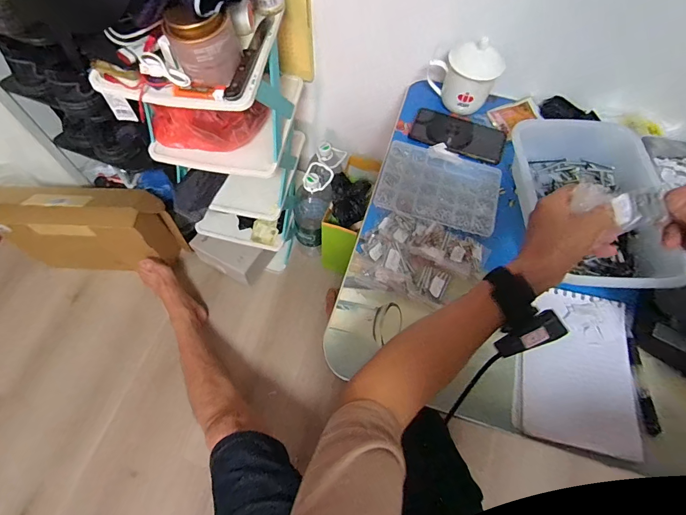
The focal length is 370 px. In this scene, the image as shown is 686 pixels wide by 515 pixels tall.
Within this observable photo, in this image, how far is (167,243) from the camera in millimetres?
1005

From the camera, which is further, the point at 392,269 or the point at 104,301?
the point at 104,301

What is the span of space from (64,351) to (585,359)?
3.832 feet

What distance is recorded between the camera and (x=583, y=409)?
470 millimetres

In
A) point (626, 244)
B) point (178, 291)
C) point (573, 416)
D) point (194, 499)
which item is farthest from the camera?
point (178, 291)

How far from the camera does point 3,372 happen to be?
0.944 meters

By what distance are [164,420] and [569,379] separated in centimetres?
85.9

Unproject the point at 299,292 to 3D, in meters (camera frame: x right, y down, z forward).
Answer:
(-0.128, 0.104, 1.082)

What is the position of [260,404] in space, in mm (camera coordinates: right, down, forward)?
(-205, 366, 914)

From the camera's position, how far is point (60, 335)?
0.988m

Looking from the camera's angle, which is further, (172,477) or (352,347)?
(172,477)

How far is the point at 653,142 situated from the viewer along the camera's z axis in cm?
67.1

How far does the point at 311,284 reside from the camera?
1107 millimetres

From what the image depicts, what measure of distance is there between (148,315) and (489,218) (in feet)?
2.921

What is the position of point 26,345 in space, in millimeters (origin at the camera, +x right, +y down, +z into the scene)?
(-837, 234, 972)

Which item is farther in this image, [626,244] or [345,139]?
[345,139]

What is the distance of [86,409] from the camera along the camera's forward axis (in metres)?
0.919

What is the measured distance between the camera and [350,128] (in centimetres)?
96.1

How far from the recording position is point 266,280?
104.8 cm

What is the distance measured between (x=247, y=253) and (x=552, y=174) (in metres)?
0.708

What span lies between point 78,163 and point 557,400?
1.125 metres

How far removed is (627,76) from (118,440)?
126.6cm

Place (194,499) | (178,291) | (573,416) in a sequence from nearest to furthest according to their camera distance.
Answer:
(573,416)
(194,499)
(178,291)
